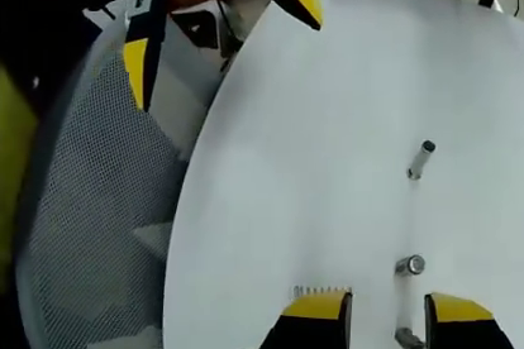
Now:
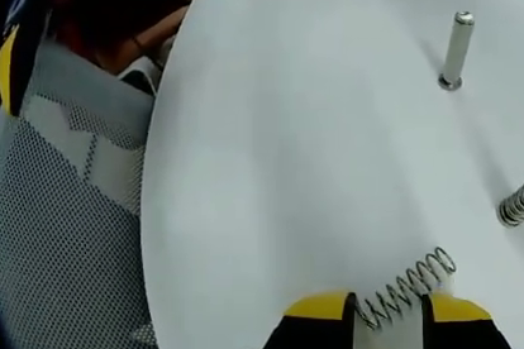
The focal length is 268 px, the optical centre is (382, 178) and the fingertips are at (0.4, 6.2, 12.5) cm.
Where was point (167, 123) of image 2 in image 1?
[228, 112]
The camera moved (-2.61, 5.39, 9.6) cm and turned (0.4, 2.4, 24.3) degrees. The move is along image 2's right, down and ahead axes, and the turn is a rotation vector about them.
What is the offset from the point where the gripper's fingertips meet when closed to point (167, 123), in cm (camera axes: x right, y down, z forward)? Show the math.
Match in image 1: (228, 112)
Lens distortion: too large to triangulate
Depth ≈ 17.5 cm
Right of the camera ≈ -18.9 cm
Down from the camera ≈ -4.8 cm
Offset = (right, down, depth) − fingertips = (-18.9, -4.8, 17.5) − (0.4, 6.2, 12.5) = (-19.3, -11.0, 5.0) cm
If I closed now, would that point be between the fingertips? no
